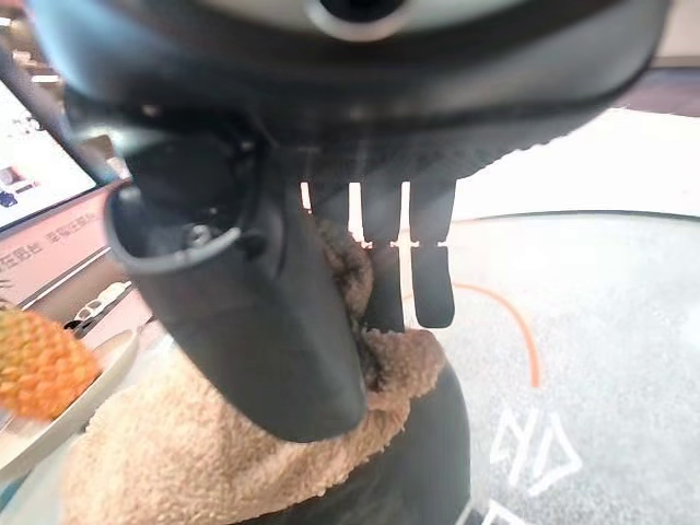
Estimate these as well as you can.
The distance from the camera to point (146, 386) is 4.7 in.
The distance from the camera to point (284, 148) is 2.4 in.
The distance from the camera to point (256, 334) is 2.6 in.
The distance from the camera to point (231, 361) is 2.8 in.
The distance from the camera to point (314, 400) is 3.2 in.
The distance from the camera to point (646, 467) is 4.5 in.
